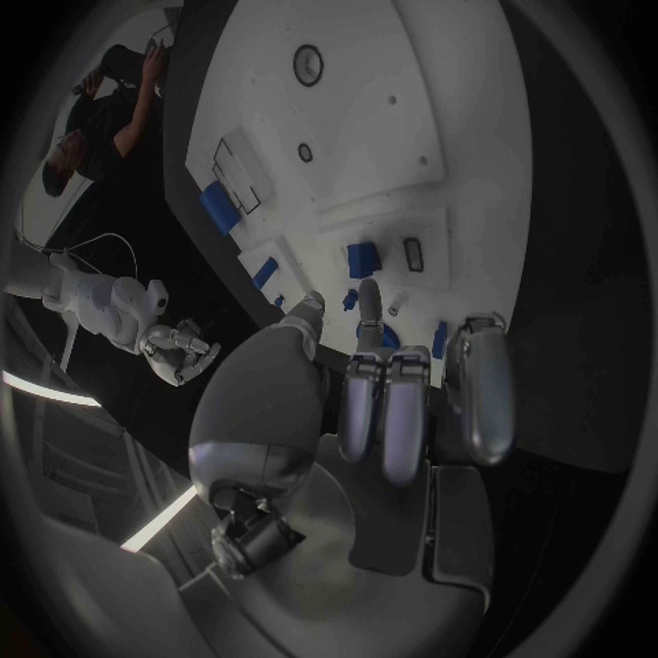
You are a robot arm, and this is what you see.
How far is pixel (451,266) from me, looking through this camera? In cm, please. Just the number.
11.9
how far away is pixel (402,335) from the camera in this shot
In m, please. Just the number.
0.213
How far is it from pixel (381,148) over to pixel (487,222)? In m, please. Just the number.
0.074
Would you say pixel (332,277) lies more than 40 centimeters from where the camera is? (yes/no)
no
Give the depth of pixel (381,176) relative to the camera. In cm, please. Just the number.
9.9
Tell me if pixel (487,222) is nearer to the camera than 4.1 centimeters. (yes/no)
no
